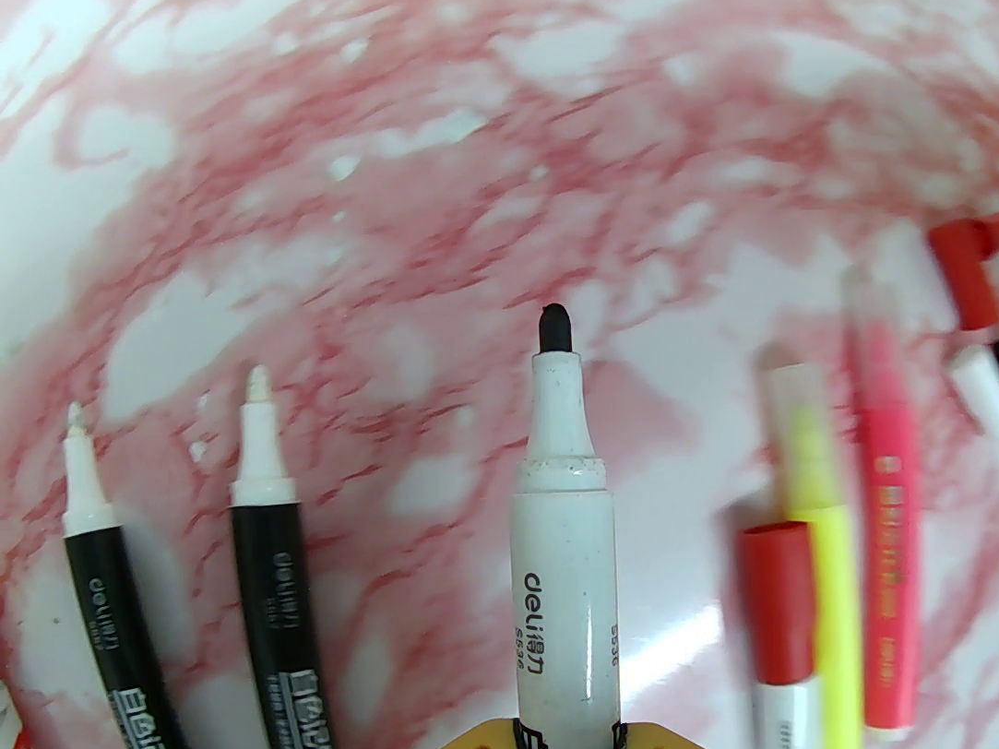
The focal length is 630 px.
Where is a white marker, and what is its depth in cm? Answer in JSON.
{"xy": [564, 510], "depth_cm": 7.8}
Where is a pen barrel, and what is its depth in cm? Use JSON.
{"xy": [268, 533], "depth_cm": 10.3}
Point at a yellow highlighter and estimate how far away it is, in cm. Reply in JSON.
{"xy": [814, 497], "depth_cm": 14.3}
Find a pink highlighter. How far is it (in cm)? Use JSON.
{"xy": [891, 468], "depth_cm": 15.3}
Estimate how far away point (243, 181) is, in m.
0.117
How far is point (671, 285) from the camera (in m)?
0.148
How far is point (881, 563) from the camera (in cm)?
15.4
